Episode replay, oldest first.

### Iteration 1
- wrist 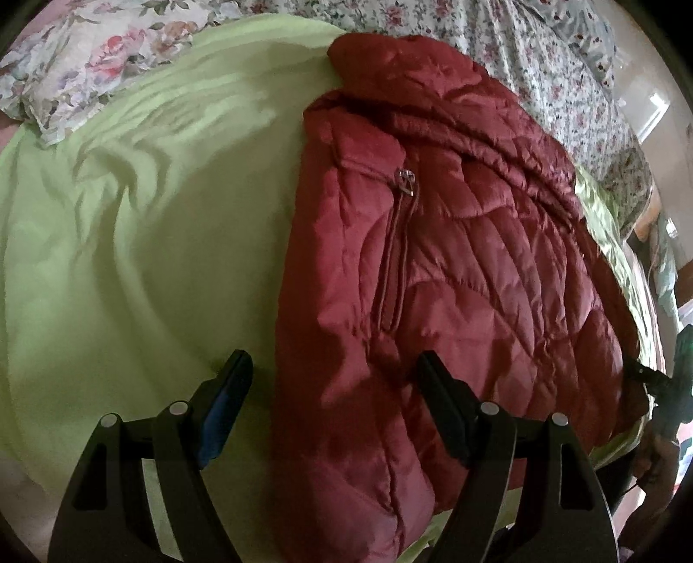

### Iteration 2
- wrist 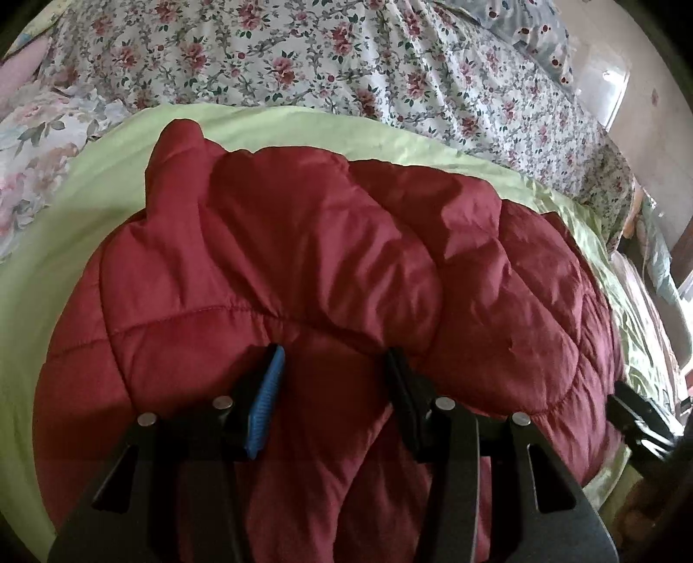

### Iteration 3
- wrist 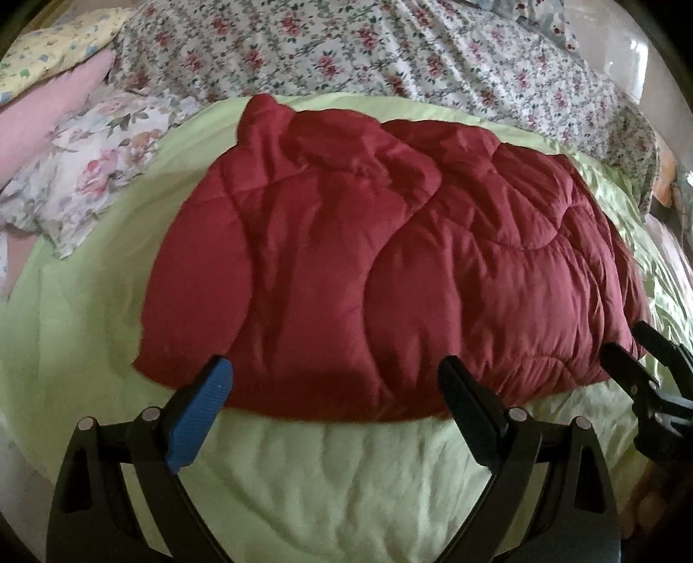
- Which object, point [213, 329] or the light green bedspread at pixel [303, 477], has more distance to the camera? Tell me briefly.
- My answer is the light green bedspread at pixel [303, 477].
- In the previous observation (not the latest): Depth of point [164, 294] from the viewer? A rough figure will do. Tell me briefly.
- That's 10 cm.
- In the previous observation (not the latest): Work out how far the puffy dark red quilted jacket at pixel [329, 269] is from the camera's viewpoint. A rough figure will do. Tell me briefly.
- I'd say 13 cm.
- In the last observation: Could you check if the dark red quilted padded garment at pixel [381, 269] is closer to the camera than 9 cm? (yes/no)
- No
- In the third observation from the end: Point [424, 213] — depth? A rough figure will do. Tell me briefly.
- Close to 18 cm.
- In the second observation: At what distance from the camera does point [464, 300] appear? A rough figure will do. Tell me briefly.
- I'd say 13 cm.
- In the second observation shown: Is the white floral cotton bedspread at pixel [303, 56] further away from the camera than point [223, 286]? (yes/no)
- Yes
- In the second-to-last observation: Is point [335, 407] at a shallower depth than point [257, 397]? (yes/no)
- No
